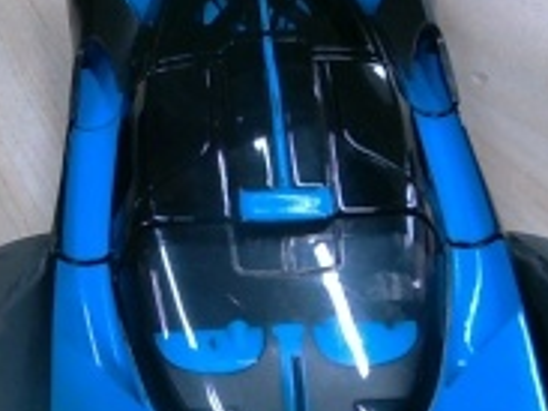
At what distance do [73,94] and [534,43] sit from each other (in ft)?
0.338

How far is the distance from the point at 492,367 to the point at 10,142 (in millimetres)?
97

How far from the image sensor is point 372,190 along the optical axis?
3.07 inches

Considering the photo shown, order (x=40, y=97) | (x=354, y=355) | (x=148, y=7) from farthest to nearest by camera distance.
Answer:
(x=40, y=97)
(x=148, y=7)
(x=354, y=355)

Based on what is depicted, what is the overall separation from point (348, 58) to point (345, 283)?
31 millimetres

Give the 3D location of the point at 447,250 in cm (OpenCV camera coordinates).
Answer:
(2.0, 0.5, 7.7)

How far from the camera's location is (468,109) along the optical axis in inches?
5.32

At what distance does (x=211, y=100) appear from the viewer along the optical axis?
81 mm

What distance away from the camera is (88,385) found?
2.72 inches

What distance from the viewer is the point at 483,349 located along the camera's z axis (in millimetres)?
73

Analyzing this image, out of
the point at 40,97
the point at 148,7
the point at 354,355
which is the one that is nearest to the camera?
the point at 354,355

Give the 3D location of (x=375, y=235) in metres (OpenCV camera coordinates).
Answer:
(0.011, 0.003, 0.076)

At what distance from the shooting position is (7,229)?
0.115 metres

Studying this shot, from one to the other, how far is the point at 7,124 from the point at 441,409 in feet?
0.327

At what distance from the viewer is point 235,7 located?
0.089 m

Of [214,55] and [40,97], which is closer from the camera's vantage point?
[214,55]

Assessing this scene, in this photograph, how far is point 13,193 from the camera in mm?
119

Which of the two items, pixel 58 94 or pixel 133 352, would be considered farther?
pixel 58 94

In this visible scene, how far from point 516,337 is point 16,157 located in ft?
0.310

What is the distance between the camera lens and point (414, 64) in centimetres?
9.1

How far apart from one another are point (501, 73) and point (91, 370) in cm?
10.8

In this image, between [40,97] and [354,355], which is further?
[40,97]

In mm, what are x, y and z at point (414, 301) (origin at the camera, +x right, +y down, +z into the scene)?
(15, 11, 74)
